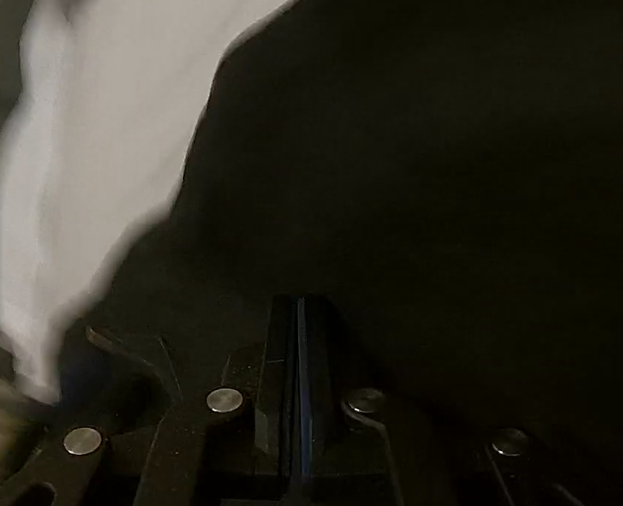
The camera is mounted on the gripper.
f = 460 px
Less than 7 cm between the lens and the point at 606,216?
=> No
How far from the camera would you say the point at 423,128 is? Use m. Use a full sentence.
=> The distance between the lens and the point at 423,128 is 0.137 m.
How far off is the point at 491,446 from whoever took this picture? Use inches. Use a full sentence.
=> From where the picture was taken, the point at 491,446 is about 3.0 in away.
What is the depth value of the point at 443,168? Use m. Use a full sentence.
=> The point at 443,168 is at a depth of 0.133 m.
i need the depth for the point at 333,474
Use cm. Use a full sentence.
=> The estimated depth of the point at 333,474 from the camera is 7.4 cm.
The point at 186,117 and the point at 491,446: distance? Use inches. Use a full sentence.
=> The distance of the point at 186,117 from the point at 491,446 is about 10.7 in.
